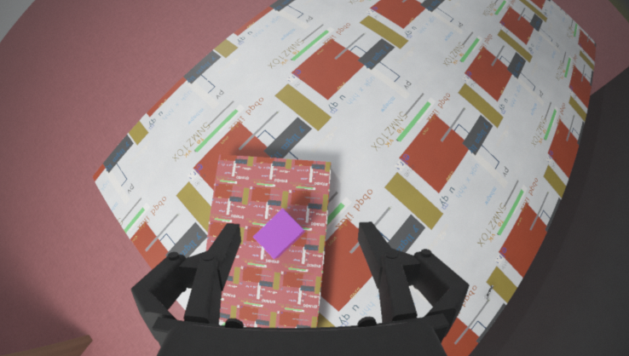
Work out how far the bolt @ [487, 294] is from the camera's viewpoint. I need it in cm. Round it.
37

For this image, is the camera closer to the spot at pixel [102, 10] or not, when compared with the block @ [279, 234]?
no

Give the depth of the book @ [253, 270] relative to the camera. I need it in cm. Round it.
37

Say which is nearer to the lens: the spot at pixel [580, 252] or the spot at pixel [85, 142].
spot at pixel [580, 252]

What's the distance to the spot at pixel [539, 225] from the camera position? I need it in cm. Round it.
39

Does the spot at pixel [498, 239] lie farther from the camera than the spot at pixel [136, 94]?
no

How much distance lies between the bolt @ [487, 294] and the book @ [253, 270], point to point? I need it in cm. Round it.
37

